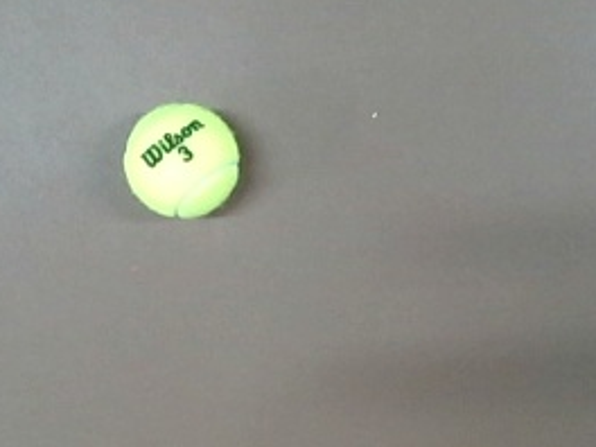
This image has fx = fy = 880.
<question>Let me know the depth of the tennis ball at (179,159).</question>
<answer>50.0cm</answer>
<question>Jaw opening for the tennis ball at (179,159)?</question>
<answer>6.6cm</answer>
